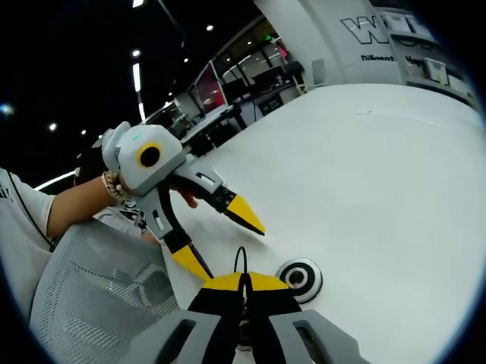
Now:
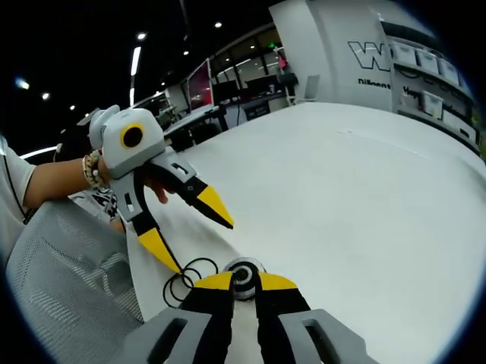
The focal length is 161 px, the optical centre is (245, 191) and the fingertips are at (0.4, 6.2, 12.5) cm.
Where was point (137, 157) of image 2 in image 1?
[158, 173]
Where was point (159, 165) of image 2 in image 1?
[182, 176]
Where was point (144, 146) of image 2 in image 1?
[164, 162]
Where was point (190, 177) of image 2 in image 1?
[217, 187]
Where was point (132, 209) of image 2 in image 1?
[162, 227]
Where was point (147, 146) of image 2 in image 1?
[167, 161]
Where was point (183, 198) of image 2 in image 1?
[213, 206]
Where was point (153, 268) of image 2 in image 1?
[189, 282]
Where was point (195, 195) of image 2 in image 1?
[225, 206]
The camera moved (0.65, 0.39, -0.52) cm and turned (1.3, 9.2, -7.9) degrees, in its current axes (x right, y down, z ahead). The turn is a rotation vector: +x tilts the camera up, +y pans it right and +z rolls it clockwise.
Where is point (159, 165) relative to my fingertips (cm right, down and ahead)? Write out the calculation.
Same point in image 1: (182, 176)
Lens distortion: too large to triangulate
Depth ≈ 16.5 cm
Right of the camera ≈ -9.9 cm
Down from the camera ≈ -3.0 cm
Offset = (right, down, depth) - fingertips = (-9.9, -3.0, 16.5) - (0.4, 6.2, 12.5) = (-10.3, -9.2, 4.0) cm
Between the fingers? no
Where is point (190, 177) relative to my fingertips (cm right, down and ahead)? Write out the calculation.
Same point in image 1: (217, 187)
Lens distortion: small
With the camera's turn undone = (217, 187) rotated by (-1.3, -9.2, 7.9) degrees = (190, 185)
Parallax in y = 185 - 177 = 8 px, too small to triangulate
Depth ≈ 16.7 cm
Right of the camera ≈ -6.0 cm
Down from the camera ≈ -1.5 cm
Offset = (right, down, depth) - fingertips = (-6.0, -1.5, 16.7) - (0.4, 6.2, 12.5) = (-6.4, -7.7, 4.2) cm
Between the fingers? no
